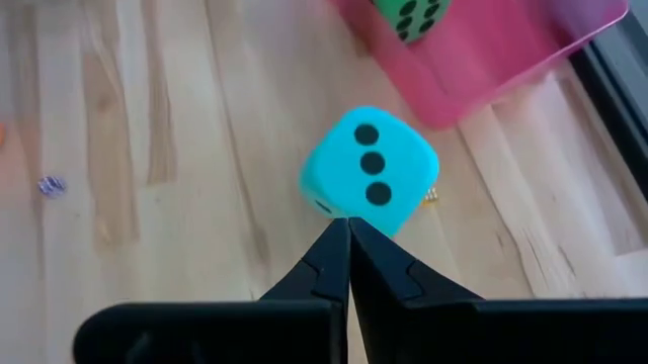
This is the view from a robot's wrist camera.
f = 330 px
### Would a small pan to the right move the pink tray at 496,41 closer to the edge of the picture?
no

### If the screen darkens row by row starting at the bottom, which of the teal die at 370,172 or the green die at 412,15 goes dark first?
the teal die

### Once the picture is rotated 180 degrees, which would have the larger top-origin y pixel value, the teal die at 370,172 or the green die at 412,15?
the green die

